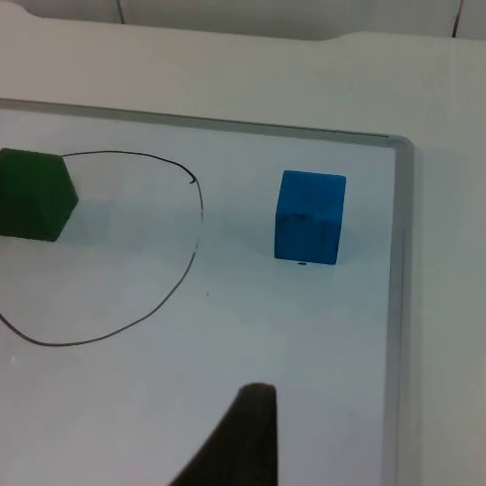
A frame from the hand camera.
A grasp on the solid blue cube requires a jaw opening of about 48 mm.
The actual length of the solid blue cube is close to 71 mm.
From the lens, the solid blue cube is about 445 mm away.
